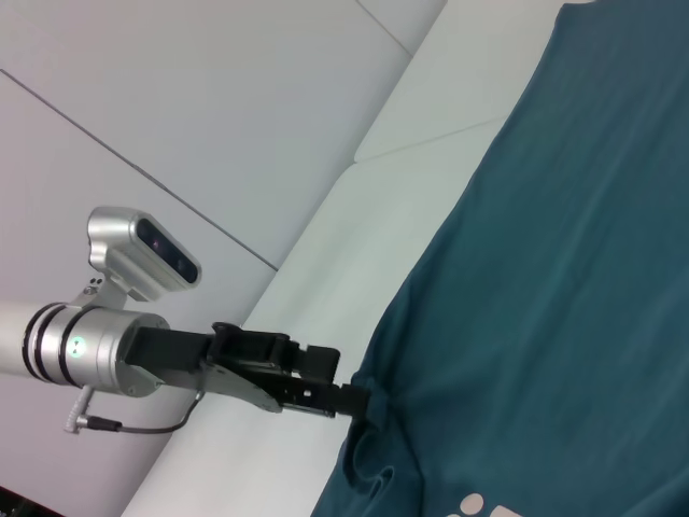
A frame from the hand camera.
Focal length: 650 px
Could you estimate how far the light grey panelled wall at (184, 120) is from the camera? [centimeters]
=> 90.5 cm
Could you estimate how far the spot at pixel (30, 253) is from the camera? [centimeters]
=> 82.4 cm
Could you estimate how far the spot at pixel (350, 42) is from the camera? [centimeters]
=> 101.4 cm
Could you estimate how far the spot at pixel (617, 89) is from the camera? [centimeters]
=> 50.8 cm
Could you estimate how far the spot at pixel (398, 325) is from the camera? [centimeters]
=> 53.9 cm
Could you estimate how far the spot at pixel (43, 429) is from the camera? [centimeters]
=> 83.7 cm
